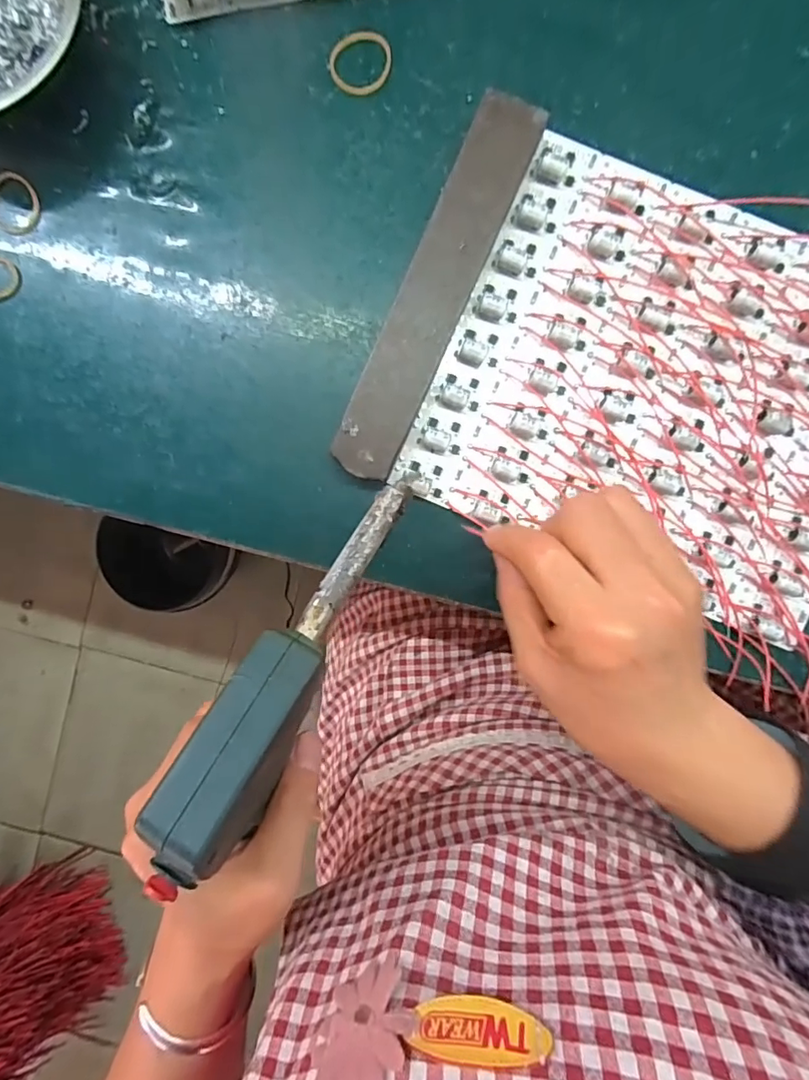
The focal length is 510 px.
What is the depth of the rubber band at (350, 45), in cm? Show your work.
Edge pixels: (359, 30), (359, 97)
True size ≈ 3.5 cm
Apparent size = 97 − 30 = 67 px
Distance from the camera = focal length × true size ÷ apparent size = 510 × 3.5 ÷ 67 = 26.6 cm
